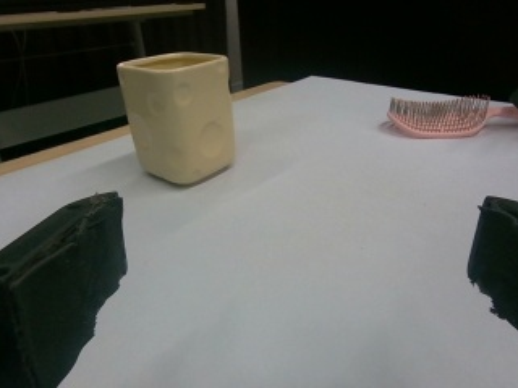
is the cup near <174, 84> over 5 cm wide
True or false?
True
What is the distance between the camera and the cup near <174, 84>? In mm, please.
About 286 mm from the camera.
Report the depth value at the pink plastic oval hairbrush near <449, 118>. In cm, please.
Somewhere near 43.5 cm.
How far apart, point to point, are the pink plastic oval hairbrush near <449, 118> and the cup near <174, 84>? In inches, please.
The distance is about 13.3 in.
